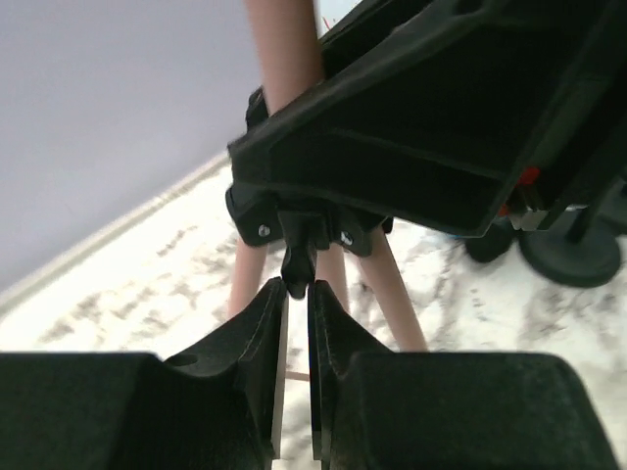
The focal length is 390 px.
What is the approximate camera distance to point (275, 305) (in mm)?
113

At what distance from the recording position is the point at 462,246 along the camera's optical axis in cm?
48.4

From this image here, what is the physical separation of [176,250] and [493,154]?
1.635ft

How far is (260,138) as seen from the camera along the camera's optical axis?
112mm

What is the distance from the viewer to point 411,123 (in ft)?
0.330

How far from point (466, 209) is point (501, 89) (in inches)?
1.40

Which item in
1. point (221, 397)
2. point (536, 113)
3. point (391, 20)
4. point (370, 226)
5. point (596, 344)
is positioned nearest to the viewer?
point (221, 397)

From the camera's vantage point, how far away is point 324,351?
79 millimetres

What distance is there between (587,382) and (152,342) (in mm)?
461

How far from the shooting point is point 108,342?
453 mm

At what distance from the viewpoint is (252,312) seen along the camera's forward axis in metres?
0.104

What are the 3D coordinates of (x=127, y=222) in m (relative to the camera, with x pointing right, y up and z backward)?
(-0.288, 0.026, -0.583)

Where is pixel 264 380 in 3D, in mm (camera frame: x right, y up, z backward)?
(-12, -31, -84)

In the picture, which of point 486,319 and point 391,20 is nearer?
point 391,20

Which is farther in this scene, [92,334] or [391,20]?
[92,334]

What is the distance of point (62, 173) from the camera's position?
501 millimetres

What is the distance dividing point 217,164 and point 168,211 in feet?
0.388

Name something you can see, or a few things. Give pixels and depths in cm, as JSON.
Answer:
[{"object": "black collar", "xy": [304, 217], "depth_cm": 13.3}]
